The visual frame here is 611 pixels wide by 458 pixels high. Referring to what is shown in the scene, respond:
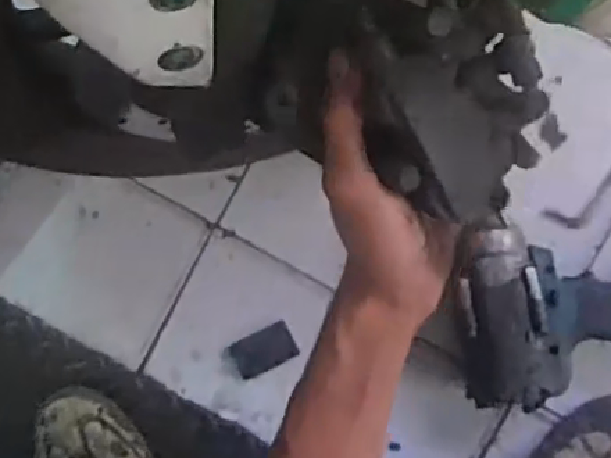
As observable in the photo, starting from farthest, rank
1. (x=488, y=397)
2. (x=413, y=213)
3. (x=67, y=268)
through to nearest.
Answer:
(x=67, y=268)
(x=488, y=397)
(x=413, y=213)

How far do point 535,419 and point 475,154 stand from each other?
398 mm

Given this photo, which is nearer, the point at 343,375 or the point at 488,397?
the point at 343,375

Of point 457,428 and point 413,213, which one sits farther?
point 457,428

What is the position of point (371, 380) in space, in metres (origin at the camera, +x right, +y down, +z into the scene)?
(0.033, 0.077, 0.409)

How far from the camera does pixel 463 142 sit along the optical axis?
37.3 centimetres

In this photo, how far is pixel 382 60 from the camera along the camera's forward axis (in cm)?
35.7

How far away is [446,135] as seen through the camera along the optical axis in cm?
37.1

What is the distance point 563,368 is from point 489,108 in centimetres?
34.0

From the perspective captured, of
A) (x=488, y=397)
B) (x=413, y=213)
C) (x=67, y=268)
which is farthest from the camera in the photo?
(x=67, y=268)

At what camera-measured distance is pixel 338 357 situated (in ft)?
1.328

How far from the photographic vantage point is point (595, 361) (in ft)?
2.328

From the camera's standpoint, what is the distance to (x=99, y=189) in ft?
2.366

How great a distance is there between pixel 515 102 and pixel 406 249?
0.283 ft

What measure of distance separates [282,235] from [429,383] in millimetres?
184

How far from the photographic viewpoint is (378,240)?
387mm

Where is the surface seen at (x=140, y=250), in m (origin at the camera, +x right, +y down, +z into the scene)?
(-0.152, 0.020, 0.715)

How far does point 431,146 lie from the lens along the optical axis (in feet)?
1.212

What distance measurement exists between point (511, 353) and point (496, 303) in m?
0.041

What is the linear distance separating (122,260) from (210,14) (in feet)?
1.412

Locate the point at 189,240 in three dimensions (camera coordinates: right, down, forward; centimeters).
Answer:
(-10.7, 1.1, 71.6)

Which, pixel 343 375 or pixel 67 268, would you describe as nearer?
pixel 343 375

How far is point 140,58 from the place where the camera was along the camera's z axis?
1.131 feet
